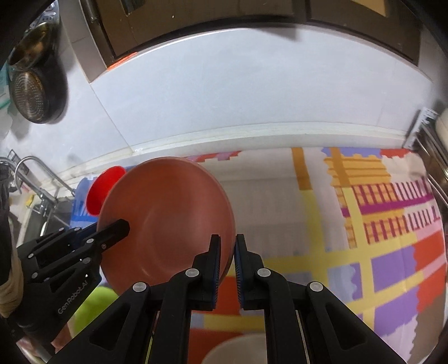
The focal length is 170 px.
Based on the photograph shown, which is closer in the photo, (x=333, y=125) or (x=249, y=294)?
(x=249, y=294)

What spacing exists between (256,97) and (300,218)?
207mm

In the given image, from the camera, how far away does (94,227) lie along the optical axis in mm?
128

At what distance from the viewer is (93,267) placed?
0.08 meters

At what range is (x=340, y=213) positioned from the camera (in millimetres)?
237

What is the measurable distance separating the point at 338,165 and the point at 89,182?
61.9 centimetres

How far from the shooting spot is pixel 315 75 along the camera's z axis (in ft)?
0.66

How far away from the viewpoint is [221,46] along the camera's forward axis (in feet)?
0.58

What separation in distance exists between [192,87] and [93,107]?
21.1cm

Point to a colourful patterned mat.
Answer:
(378, 224)

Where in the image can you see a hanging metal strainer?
(29, 95)

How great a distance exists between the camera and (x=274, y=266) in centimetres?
21.9

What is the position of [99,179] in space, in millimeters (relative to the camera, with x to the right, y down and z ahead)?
(-278, -29, 302)

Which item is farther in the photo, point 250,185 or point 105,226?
point 250,185

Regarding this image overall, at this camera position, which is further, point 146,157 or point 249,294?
point 146,157

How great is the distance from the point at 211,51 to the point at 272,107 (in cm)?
13.9

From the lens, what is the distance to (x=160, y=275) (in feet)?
0.46

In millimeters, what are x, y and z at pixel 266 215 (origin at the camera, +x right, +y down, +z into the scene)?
(62, 36, 262)

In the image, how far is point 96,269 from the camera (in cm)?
8.3

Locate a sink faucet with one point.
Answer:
[46,169]
